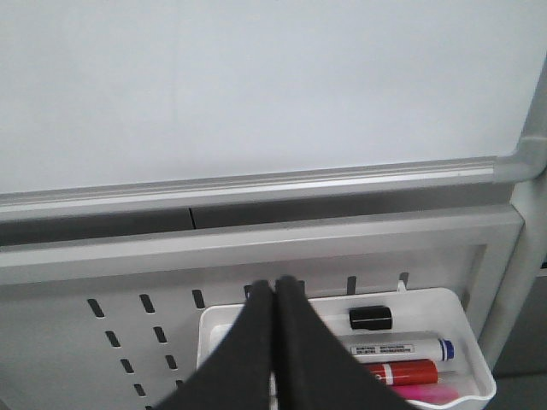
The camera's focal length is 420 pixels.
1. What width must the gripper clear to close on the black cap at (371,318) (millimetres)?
19 mm.
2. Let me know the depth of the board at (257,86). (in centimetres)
24.6 cm.
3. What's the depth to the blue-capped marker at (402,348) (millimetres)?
323 mm.
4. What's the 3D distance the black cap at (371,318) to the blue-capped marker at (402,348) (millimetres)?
31 mm.
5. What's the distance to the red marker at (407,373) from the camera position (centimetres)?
31.3 cm.
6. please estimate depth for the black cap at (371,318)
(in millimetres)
334 mm.
